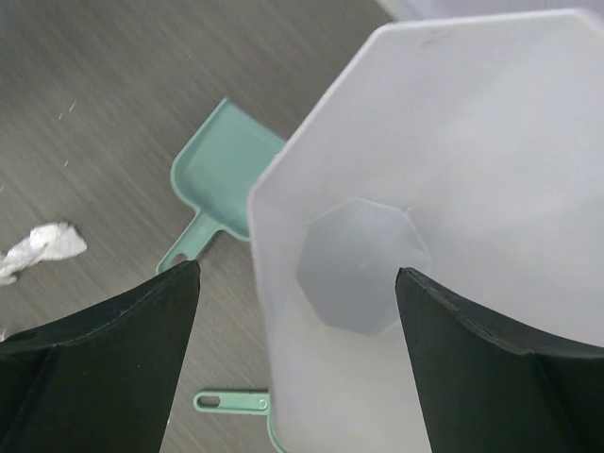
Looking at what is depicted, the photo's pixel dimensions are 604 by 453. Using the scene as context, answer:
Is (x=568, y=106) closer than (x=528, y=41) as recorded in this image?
No

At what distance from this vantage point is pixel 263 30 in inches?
17.36

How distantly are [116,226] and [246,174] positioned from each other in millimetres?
156

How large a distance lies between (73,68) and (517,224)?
487 millimetres

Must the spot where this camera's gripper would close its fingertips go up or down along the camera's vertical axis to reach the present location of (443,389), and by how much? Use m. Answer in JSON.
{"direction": "down", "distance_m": 0.027}

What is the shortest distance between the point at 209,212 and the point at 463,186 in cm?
26.4

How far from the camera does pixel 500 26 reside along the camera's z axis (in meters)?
0.16

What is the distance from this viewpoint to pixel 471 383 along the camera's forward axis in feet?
0.28

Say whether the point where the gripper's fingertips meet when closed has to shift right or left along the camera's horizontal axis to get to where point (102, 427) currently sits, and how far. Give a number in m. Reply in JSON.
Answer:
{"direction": "left", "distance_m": 0.041}

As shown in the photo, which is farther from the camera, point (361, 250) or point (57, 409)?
point (361, 250)

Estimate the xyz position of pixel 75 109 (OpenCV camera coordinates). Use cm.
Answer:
(-26.0, -13.4, 41.8)

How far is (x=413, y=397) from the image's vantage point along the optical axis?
0.41 m

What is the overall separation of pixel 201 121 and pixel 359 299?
0.27m

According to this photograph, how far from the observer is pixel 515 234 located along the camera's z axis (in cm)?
28.5

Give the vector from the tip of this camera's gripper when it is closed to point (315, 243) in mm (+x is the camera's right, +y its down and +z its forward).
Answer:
(17, 2, 272)

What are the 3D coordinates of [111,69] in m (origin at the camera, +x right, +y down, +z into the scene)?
(-0.222, -0.182, 0.425)

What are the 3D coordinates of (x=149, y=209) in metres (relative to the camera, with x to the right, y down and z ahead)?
(-0.172, -0.018, 0.413)

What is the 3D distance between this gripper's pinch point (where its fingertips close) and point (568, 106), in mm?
175

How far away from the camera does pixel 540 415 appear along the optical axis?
62 millimetres

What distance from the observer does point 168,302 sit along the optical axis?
117 mm

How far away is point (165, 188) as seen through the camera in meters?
0.42

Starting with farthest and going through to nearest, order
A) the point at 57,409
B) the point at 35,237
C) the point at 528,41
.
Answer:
1. the point at 35,237
2. the point at 528,41
3. the point at 57,409

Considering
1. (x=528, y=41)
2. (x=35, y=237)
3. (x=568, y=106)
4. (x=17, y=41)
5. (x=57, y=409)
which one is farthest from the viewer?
(x=17, y=41)

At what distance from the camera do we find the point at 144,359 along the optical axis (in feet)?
0.33

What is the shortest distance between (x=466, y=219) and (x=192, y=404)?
33.9 cm

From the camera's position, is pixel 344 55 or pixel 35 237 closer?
pixel 35 237

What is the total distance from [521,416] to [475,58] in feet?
0.56
